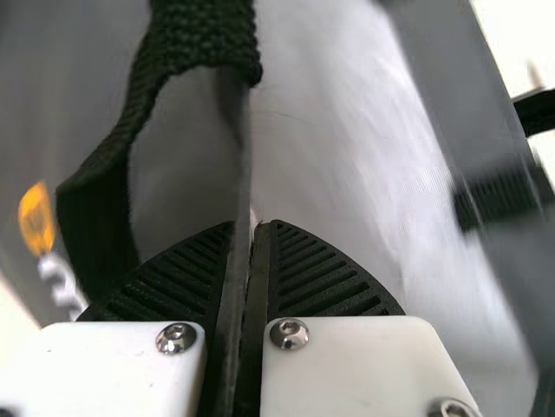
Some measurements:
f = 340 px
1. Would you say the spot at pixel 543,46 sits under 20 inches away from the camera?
Yes
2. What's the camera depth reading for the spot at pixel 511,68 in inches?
12.0 inches
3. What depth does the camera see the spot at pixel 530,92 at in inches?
11.9 inches
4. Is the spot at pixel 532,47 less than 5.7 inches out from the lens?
No
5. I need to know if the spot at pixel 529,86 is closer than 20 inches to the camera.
Yes
